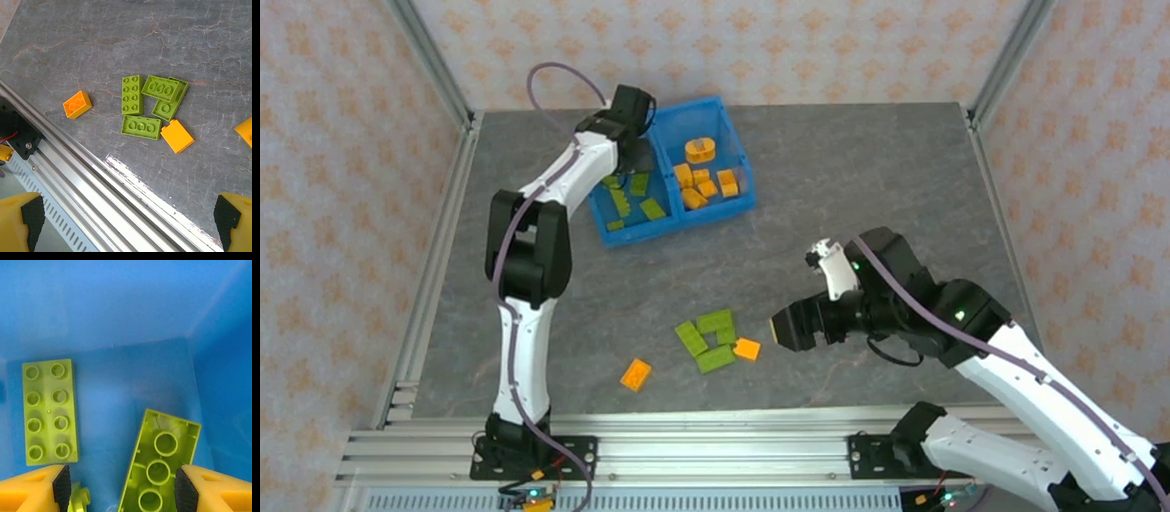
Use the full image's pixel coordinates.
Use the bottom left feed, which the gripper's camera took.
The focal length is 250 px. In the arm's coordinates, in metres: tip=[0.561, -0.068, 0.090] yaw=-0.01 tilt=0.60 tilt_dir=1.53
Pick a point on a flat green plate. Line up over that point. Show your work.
Flat green plate: pixel (49, 412)
Spot straight below the gripper: (121, 454)
Offset right in the image ≈ -0.044 m
Offset up in the image ≈ 0.027 m
Image right, in the arm's axes = (cos(yaw), sin(yaw)) = (cos(-0.01), sin(-0.01)) = (1.000, -0.010)
Image up, in the arm's axes = (-sin(yaw), cos(yaw)) = (0.010, 1.000)
Move = offset right × image right + offset up × image up = -0.044 × (1.000, -0.010) + 0.027 × (0.010, 1.000) = (-0.044, 0.027) m
Target = tip + move = (0.561, -0.068) + (-0.044, 0.027) = (0.517, -0.041) m
Length of the move = √((-0.044)² + 0.027²) = 0.052 m
Lined up already (within 0.02 m)? 0.052 ≥ 0.02, so no
